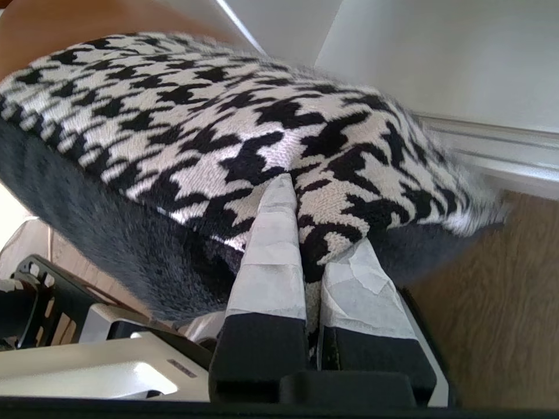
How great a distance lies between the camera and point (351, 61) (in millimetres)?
927

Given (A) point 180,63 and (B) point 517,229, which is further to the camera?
(B) point 517,229

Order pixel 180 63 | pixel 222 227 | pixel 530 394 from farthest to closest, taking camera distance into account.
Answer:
1. pixel 530 394
2. pixel 180 63
3. pixel 222 227

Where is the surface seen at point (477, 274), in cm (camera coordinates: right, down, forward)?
(38.7, 12.9, 74.3)

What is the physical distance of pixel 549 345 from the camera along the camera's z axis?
2.134 ft

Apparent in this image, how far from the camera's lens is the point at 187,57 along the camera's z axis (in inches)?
11.99

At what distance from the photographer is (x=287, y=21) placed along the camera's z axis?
0.849m

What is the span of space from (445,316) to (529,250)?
0.647 feet

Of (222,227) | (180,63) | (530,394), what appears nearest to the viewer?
(222,227)

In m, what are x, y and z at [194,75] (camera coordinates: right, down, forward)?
(-0.064, -0.100, 0.278)

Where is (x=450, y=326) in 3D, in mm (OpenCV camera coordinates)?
(332, 229, 737)

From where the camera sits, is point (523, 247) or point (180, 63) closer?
point (180, 63)

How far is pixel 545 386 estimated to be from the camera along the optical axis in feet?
2.086

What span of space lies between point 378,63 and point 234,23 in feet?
1.170

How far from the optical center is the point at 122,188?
0.722 ft

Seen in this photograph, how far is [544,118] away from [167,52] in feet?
2.278

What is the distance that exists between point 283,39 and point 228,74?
652 millimetres

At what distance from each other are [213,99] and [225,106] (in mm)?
21

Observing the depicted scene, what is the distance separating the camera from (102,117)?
24.6cm

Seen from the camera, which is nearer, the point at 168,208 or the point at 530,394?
the point at 168,208

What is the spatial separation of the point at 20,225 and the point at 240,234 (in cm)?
220.8

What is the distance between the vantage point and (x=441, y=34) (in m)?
0.838

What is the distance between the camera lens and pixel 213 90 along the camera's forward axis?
259 mm
